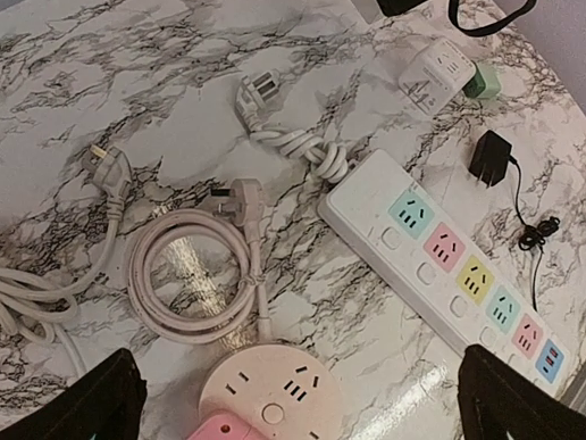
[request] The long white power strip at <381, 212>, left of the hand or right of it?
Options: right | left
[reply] right
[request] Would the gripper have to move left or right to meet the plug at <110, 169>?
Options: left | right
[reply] left
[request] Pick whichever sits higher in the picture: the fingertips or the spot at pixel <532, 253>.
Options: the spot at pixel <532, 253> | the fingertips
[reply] the spot at pixel <532, 253>
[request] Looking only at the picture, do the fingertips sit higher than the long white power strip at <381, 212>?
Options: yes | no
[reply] no
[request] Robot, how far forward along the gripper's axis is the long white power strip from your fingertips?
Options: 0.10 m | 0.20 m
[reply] 0.20 m
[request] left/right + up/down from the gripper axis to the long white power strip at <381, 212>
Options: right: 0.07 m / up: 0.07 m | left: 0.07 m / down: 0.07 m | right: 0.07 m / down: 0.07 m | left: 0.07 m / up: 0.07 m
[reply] right: 0.07 m / down: 0.07 m
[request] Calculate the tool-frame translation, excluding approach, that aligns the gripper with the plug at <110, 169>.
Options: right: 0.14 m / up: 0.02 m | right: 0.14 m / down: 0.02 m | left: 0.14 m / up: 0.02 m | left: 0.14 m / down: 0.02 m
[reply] left: 0.14 m / down: 0.02 m
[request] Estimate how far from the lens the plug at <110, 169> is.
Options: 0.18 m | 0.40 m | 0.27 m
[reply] 0.27 m
